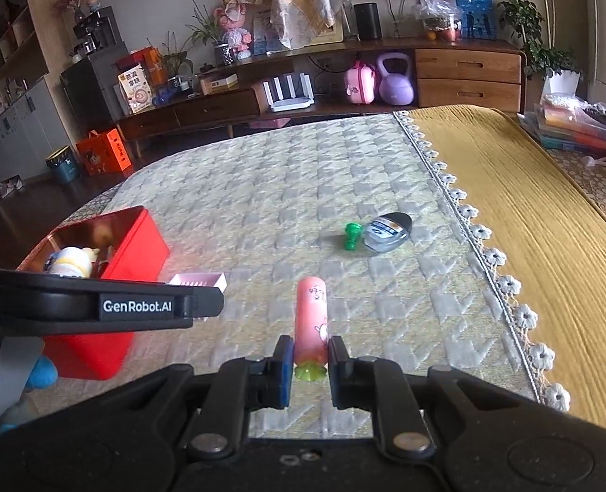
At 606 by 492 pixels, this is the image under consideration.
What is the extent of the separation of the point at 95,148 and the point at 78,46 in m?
0.90

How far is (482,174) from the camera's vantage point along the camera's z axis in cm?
37.6

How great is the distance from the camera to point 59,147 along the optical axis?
2479mm

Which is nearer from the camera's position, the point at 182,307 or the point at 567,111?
the point at 182,307

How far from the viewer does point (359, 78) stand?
1.51m

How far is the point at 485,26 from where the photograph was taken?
131.7 cm

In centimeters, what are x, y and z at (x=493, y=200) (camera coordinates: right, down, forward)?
(20.7, -5.2, 33.1)

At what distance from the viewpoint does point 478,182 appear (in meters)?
0.36

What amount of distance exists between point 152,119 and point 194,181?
1859 mm

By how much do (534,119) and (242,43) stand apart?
180.9cm

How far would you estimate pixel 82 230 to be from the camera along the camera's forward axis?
37.4 centimetres

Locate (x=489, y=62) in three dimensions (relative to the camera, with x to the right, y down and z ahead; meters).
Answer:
(0.819, -0.831, 1.206)

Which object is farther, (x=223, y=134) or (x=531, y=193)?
(x=223, y=134)

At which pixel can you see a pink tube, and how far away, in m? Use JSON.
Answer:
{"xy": [312, 321], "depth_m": 0.145}

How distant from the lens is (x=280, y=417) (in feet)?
0.67

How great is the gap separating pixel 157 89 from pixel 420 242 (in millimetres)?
2386

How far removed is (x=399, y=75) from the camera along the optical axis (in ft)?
4.73

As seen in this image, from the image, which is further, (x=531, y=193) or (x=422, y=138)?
(x=422, y=138)
